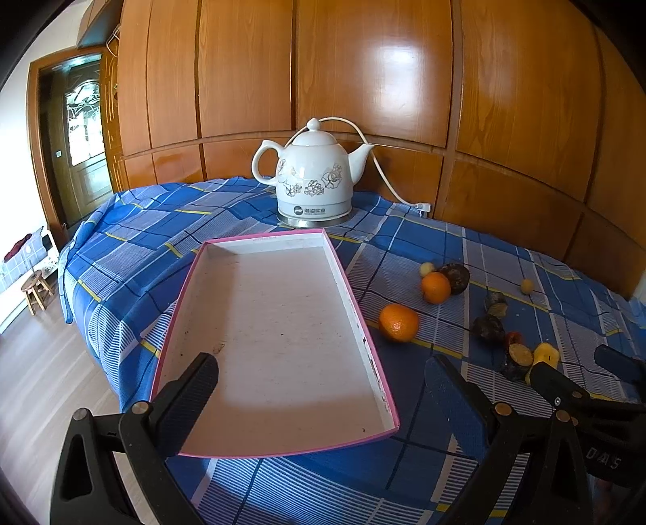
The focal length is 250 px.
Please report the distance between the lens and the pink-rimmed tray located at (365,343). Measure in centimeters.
roughly 20.9 cm
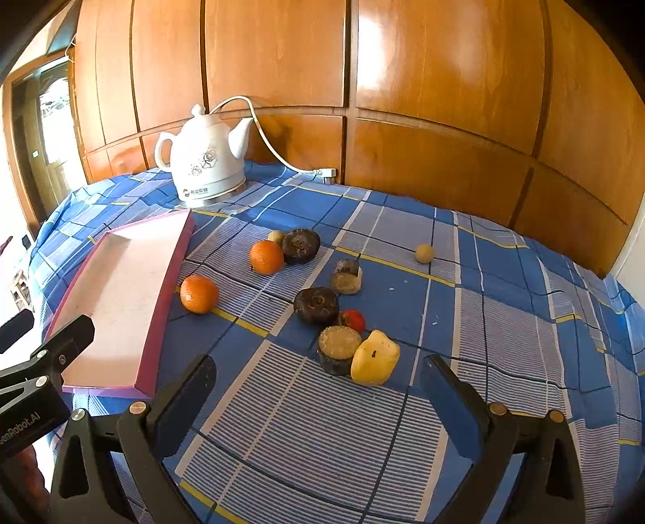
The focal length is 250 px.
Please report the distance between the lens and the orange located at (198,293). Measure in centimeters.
roughly 21.5 cm
